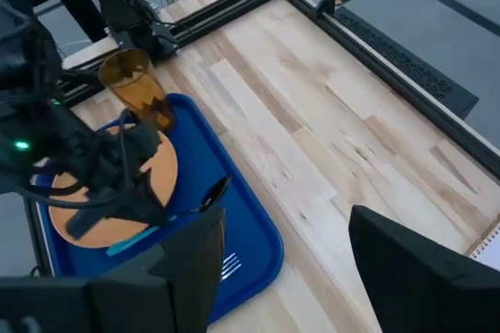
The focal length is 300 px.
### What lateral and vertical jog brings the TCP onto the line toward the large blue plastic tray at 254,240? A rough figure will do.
About 0.02 m to the left and 0.24 m down.

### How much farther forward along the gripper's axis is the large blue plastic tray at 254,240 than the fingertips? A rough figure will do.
Around 0.33 m to go.

